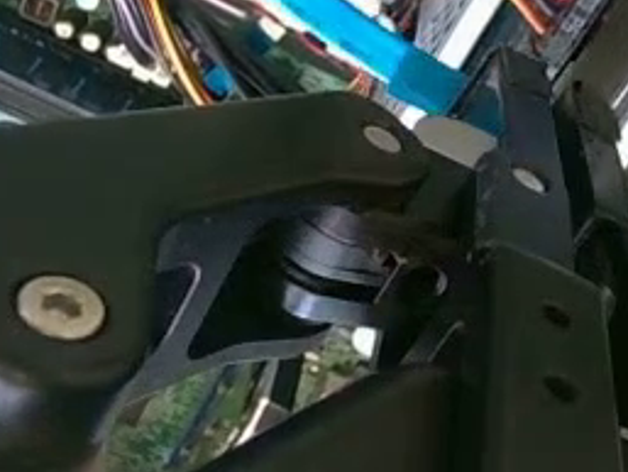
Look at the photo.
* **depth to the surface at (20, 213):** 8.4 cm
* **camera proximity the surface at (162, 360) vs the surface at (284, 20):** the surface at (162, 360)
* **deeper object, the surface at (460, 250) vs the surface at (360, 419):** the surface at (460, 250)
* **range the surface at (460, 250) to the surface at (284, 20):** 17.4 cm
